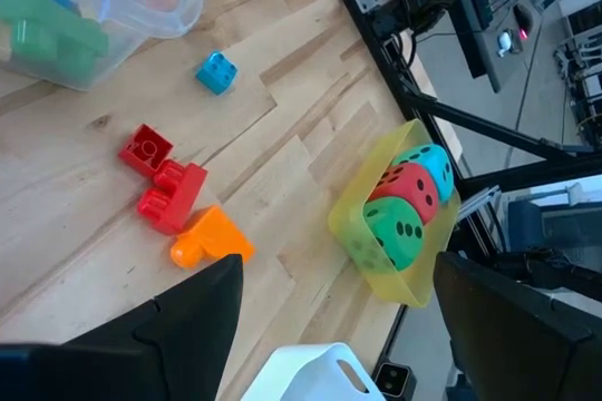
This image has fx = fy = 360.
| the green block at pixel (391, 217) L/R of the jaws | right |
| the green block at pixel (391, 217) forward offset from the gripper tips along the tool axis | 34 centimetres |
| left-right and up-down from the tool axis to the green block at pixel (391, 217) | right 9 centimetres, then down 12 centimetres |
